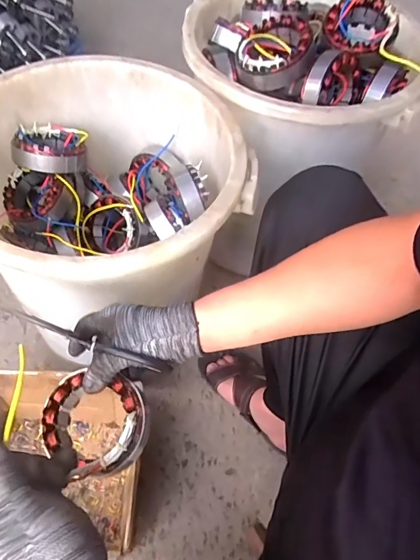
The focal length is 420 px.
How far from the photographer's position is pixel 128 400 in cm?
42.8

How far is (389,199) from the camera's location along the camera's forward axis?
4.433 feet

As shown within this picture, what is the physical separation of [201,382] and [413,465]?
62.3 cm

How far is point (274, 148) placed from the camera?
73.7 centimetres

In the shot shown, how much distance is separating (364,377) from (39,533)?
37.8cm

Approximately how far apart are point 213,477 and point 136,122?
66.7 centimetres

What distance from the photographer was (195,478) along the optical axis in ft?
2.57

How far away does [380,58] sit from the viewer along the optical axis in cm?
72.2

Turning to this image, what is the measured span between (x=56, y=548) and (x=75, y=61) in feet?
2.22

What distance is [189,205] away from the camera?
649 mm

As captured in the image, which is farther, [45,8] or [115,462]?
[45,8]

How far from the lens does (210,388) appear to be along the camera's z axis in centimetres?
88.9

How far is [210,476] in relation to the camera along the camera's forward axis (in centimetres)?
78.9

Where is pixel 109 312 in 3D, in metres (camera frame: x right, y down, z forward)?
(-0.112, 0.039, 0.458)

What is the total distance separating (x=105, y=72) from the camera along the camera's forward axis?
70.5 centimetres

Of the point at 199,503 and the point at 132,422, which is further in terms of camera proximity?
the point at 199,503

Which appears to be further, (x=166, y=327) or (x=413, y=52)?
(x=413, y=52)

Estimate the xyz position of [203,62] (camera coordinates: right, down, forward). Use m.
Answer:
(-0.015, -0.330, 0.713)

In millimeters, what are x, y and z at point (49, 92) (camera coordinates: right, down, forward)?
(-259, -291, 698)

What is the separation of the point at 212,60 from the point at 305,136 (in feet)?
0.63

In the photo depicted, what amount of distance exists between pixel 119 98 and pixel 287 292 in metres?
0.49

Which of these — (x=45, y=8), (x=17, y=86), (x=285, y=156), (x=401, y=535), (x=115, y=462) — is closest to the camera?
(x=401, y=535)

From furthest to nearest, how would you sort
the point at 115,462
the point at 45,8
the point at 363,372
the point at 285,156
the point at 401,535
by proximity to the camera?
the point at 45,8 → the point at 285,156 → the point at 363,372 → the point at 115,462 → the point at 401,535
